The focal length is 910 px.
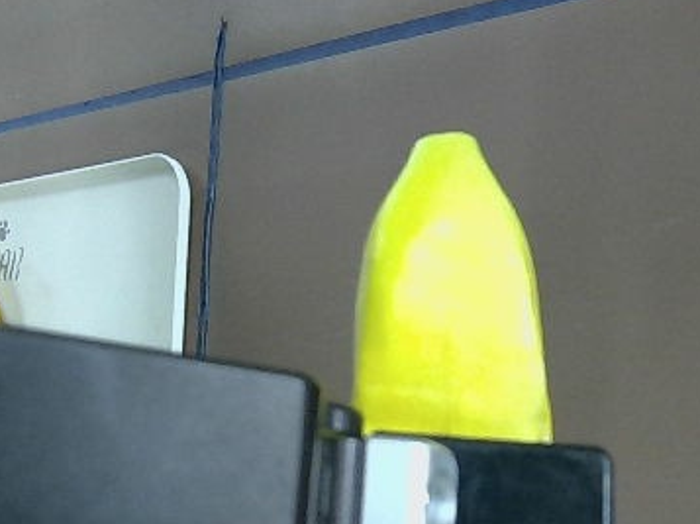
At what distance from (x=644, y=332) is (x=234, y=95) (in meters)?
0.34

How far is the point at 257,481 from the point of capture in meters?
0.11

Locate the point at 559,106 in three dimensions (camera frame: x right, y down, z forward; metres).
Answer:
(0.106, -0.078, 0.461)

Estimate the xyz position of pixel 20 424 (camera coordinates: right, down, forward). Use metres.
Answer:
(-0.038, 0.019, 0.103)

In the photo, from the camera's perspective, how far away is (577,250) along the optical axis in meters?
0.44

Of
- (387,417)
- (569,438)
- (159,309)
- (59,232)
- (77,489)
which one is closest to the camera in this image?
(77,489)

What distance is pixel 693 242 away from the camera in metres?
0.41

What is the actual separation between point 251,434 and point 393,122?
43.5 cm

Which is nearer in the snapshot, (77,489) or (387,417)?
(77,489)

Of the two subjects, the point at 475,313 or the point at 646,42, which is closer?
the point at 475,313

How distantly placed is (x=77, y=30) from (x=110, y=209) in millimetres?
169

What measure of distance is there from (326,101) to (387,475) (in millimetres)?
463

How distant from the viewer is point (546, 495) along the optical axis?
12.3 cm

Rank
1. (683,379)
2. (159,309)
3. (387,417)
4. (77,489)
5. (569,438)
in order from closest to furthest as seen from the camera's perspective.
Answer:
1. (77,489)
2. (387,417)
3. (683,379)
4. (569,438)
5. (159,309)

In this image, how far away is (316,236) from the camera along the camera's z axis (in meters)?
0.56

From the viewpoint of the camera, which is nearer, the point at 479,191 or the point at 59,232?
the point at 479,191

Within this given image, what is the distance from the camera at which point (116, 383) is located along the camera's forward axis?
0.11 metres

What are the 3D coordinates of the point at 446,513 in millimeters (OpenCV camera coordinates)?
(13, 35, 123)

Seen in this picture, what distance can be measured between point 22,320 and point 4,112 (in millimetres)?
197

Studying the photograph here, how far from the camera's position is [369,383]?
145 millimetres

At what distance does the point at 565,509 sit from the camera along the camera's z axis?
0.12 m

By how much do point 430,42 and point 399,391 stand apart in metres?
0.41

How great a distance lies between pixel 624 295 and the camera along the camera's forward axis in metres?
0.42
